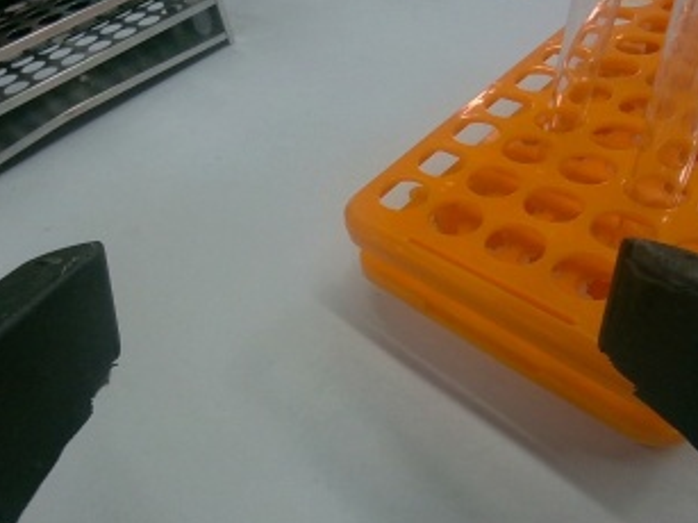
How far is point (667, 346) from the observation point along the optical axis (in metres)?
0.075

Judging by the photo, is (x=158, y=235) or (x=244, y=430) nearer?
(x=244, y=430)

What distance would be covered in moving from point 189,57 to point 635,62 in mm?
352

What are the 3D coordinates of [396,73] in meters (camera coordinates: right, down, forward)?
(0.033, -0.131, 0.347)

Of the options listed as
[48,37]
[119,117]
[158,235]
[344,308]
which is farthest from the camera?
[119,117]

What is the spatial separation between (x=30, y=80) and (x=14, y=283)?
1.159 ft

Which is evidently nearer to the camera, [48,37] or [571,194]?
[571,194]

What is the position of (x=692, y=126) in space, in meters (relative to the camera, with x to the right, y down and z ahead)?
(0.095, -0.038, 0.141)

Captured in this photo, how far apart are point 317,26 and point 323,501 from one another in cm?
39.5

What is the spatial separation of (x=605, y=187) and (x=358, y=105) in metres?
0.194

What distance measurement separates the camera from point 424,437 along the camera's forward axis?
0.168 m

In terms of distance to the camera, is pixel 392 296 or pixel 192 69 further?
pixel 192 69

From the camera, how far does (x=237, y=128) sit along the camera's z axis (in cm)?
33.2

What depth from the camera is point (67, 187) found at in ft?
1.043

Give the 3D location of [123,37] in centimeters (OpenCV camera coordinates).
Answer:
(-17.5, -17.4, 37.3)

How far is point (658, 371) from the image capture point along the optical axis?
7.7 centimetres

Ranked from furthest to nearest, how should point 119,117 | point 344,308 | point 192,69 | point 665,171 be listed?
point 192,69 → point 119,117 → point 344,308 → point 665,171

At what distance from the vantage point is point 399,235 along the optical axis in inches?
6.61

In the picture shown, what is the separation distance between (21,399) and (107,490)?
0.134 meters

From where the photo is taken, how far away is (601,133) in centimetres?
19.0

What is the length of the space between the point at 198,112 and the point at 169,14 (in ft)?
0.336

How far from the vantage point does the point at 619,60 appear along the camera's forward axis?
0.219 metres

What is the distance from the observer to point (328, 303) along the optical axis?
21.5 centimetres
